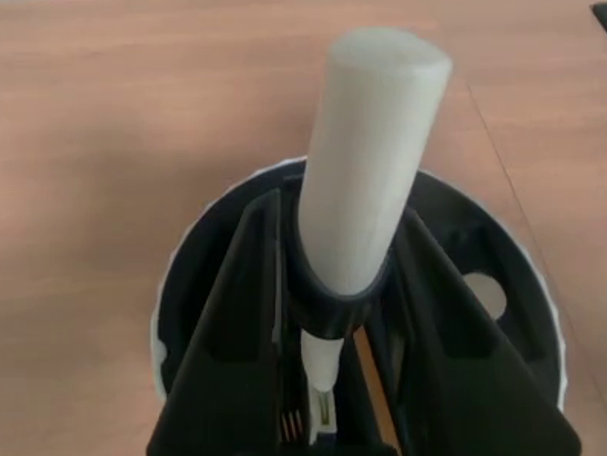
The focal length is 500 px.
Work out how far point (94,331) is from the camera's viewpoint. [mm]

350

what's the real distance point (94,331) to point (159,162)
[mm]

155

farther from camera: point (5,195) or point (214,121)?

point (214,121)

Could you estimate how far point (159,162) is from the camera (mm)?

429

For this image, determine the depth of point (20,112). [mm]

444

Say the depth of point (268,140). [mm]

453

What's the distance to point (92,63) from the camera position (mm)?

483

